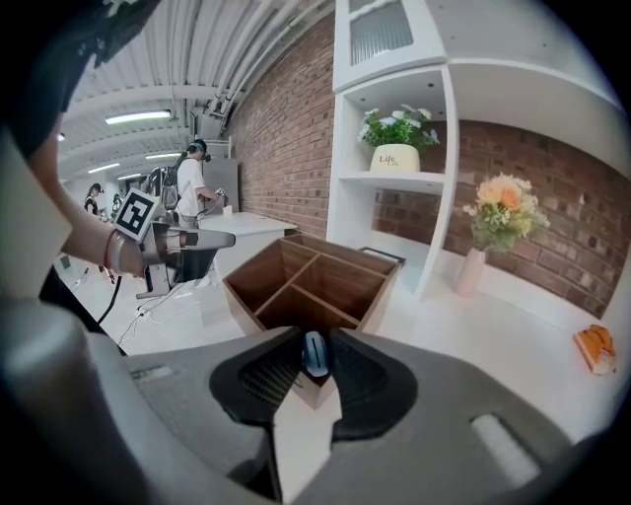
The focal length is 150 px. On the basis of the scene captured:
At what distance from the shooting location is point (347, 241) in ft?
1.600

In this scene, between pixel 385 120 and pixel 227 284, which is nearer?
pixel 227 284

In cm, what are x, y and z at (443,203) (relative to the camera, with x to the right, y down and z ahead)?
(22.4, -8.6, 20.7)

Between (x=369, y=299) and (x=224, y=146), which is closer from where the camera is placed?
(x=369, y=299)

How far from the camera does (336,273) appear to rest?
193mm

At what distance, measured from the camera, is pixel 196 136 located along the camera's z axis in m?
2.481

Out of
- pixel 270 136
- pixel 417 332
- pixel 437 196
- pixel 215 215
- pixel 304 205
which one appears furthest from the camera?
pixel 215 215

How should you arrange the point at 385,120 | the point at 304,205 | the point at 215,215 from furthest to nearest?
1. the point at 215,215
2. the point at 304,205
3. the point at 385,120

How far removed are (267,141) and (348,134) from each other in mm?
1275

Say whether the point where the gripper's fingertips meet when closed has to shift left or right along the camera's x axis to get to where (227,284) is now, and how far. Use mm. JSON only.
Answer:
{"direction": "left", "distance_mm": 117}

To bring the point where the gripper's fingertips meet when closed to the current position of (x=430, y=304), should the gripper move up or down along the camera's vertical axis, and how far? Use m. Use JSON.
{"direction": "down", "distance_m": 0.060}

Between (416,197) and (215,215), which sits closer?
(416,197)

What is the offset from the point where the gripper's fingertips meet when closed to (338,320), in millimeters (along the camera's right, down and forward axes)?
(29, 11, 27)

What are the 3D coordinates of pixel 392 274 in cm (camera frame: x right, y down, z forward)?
(8.6, 2.5, 15.4)

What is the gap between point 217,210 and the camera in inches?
70.32

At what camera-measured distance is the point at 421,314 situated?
0.799 feet

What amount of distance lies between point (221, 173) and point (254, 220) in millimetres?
1215

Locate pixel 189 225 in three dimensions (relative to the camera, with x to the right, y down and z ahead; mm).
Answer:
(-1264, -272, 1218)

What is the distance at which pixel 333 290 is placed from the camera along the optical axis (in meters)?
0.204

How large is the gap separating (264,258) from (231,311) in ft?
0.350

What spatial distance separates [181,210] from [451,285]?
1.927 meters

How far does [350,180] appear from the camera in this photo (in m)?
0.388

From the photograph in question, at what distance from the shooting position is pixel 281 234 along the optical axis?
3.370 feet

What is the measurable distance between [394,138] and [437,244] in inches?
10.29

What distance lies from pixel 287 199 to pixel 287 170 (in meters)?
0.235

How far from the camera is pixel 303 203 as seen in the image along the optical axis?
100.7 centimetres

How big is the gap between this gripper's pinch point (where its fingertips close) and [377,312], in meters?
0.076
